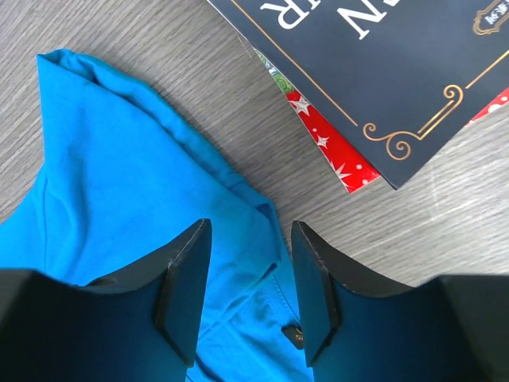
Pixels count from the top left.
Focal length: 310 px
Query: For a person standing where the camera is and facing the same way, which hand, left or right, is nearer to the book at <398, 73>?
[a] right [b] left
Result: a
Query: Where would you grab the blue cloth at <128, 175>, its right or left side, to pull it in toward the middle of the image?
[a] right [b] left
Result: a
